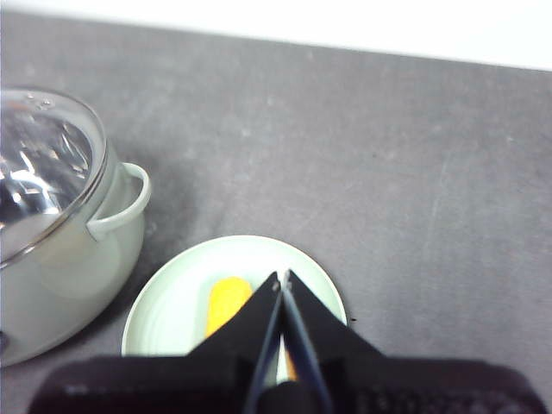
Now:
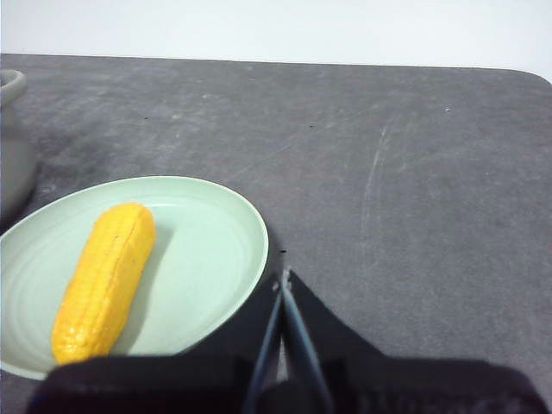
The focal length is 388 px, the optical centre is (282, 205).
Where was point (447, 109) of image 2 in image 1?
[508, 139]
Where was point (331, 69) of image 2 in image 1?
[394, 62]
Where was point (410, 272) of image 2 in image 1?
[458, 352]
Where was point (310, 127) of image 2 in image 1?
[374, 157]
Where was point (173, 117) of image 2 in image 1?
[244, 134]
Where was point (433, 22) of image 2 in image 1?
[509, 23]
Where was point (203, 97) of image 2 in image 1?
[268, 102]
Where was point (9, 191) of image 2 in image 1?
[134, 258]
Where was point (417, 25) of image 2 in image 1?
[492, 23]
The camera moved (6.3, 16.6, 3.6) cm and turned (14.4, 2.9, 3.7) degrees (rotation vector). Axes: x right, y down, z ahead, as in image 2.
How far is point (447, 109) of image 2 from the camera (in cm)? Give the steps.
Same point in image 1: (508, 139)
Lens distortion: small
With the camera's turn undone = (508, 139) rotated by (-14.4, -2.9, -3.7) degrees = (478, 224)
Disparity in y = 224 - 109 = 115 px
Pixels from centre = 224 - 205 = 19 px
Depth = (focal length × move down - pixels from centre × move ahead) / disparity = (388 × 16.6 - 19 × 3.6) / 115 = (6440.8 - 68.4) / 115 = 6372.4 / 115 = 55.4 cm
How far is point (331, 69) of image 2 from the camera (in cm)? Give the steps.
Same point in image 1: (394, 62)
Lens distortion: small
With the camera's turn undone = (394, 62) rotated by (-14.4, -2.9, -3.7) degrees = (361, 161)
Disparity in y = 161 - 69 = 92 px
Pixels from centre = 161 - 205 = -44 px
Depth = (focal length × move down - pixels from centre × move ahead) / disparity = (388 × 16.6 - (-44) × 3.6) / 92 = (6440.8 - (-158.4)) / 92 = 6599.2 / 92 = 71.7 cm
